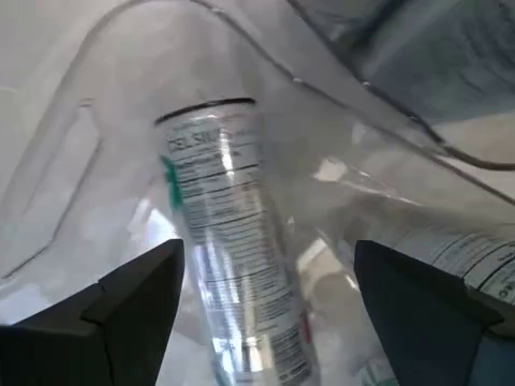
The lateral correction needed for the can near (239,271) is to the left.
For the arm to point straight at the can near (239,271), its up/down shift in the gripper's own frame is 3.4 centimetres down.
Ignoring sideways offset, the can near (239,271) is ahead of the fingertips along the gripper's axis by 4.5 centimetres.
